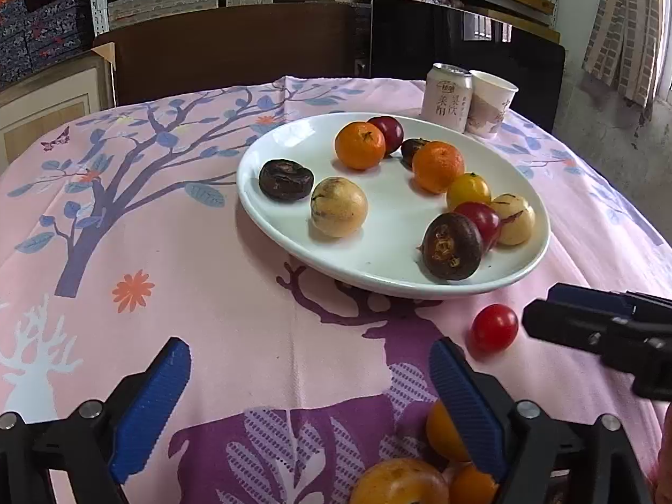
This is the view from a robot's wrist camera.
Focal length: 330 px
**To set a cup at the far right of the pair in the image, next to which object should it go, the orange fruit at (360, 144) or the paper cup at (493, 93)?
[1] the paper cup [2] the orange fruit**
1

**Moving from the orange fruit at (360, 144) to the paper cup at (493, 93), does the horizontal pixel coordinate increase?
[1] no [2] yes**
2

